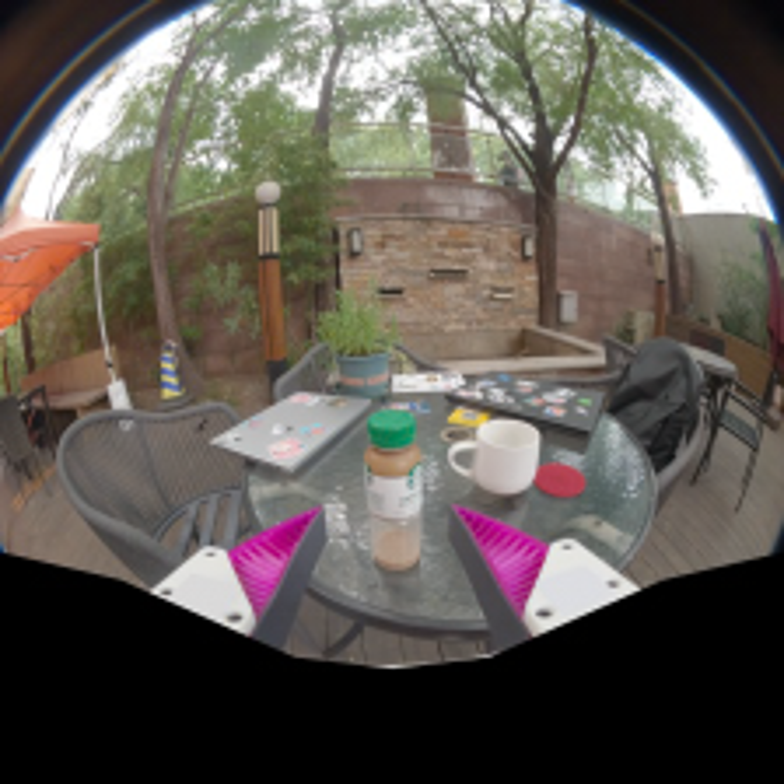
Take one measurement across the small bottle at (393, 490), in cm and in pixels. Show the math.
Real size ≈ 4.5 cm
Opposite edges: (369, 490), (421, 490)
Apparent size = 421 - 369 = 52 px
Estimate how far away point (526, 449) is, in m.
0.358
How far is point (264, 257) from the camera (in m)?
2.192
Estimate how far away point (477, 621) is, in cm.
21.0
